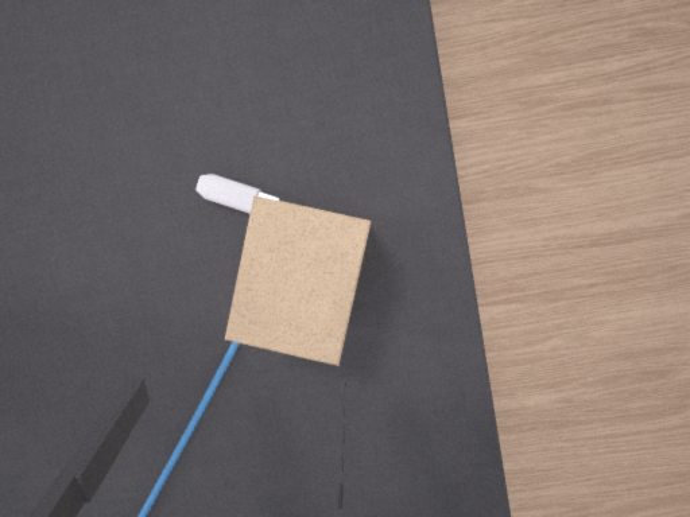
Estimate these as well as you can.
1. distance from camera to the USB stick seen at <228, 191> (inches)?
9.5 in.
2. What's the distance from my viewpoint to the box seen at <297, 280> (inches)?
6.8 in.
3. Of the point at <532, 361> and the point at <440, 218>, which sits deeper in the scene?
The point at <532, 361>.
